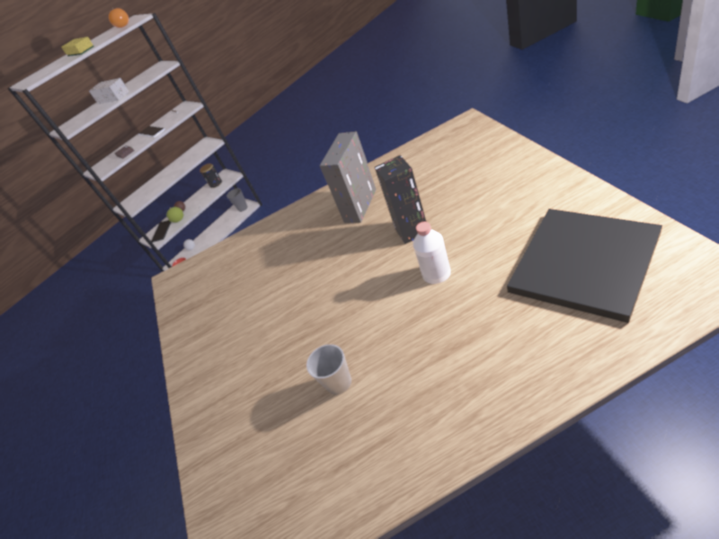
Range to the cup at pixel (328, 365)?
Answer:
3.3 ft
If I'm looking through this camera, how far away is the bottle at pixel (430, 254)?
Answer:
3.5 ft
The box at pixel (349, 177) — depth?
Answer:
4.2 ft
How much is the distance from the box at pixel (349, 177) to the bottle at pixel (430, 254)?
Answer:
1.2 ft
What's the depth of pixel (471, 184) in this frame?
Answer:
4.4 ft
